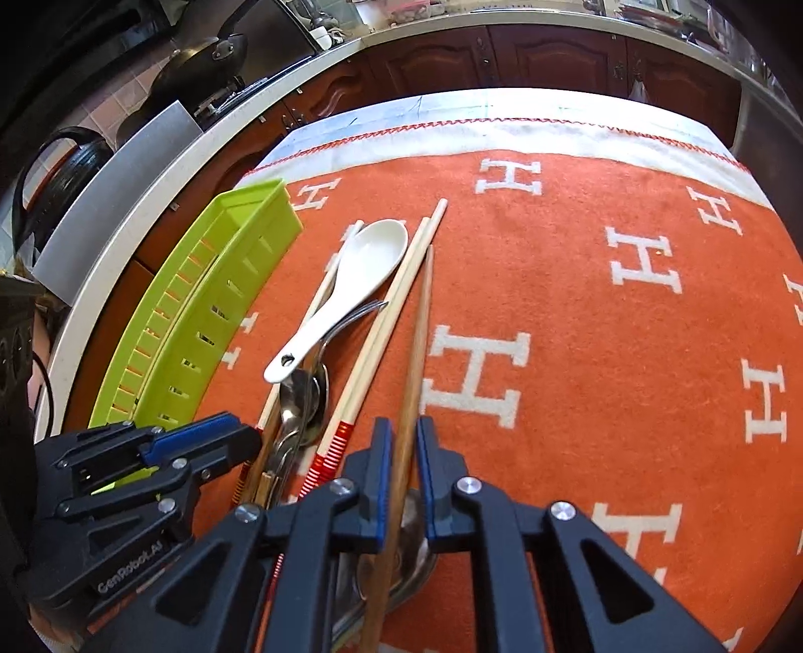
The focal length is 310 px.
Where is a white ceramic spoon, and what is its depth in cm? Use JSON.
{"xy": [372, 254], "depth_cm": 17.7}
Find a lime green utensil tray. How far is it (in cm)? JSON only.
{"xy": [179, 332], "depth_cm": 15.5}
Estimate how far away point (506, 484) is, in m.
0.108
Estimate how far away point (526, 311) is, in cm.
13.9
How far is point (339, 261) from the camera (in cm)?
18.2
